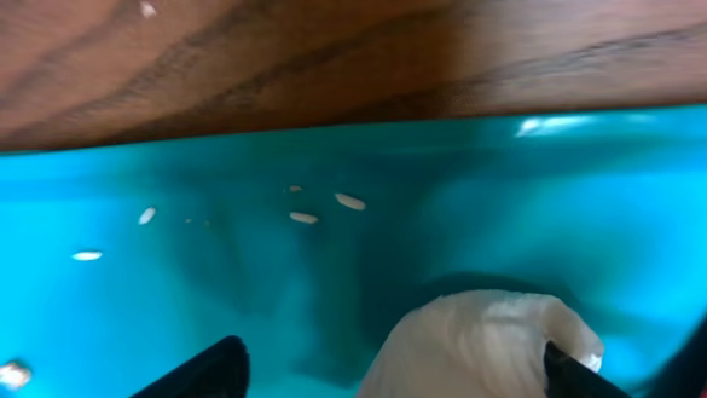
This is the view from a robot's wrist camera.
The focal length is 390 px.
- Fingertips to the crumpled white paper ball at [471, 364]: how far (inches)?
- ~0.9 inches
